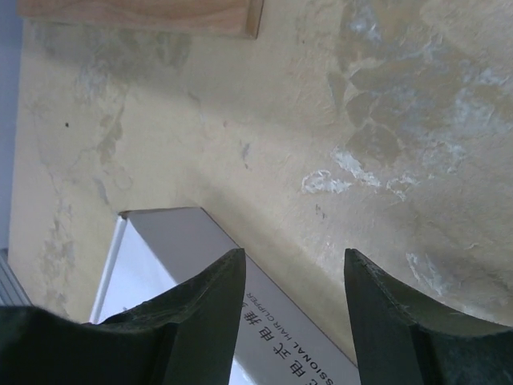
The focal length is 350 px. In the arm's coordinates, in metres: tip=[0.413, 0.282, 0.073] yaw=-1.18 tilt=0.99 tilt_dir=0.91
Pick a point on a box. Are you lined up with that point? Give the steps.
Box: pixel (171, 241)
Spot straight below the gripper: (354, 244)
Gap right in the image ≈ -0.105 m
Gap up in the image ≈ -0.001 m
Image right, in the arm's axes = (cos(yaw), sin(yaw)) = (cos(-1.18), sin(-1.18)) = (0.381, -0.925)
Image up, in the arm's axes = (-sin(yaw), cos(yaw)) = (0.925, 0.381)
Move = gap right · image right + gap up · image up = -0.105 · (0.381, -0.925) + (-0.001) · (0.925, 0.381) = (-0.041, 0.097) m
Target = tip + move = (0.413, 0.282) + (-0.041, 0.097) = (0.372, 0.379) m
Length of the move = √((-0.041)² + 0.097²) = 0.105 m
Lined up (within 0.02 m)? 0.105 ≥ 0.02, so no
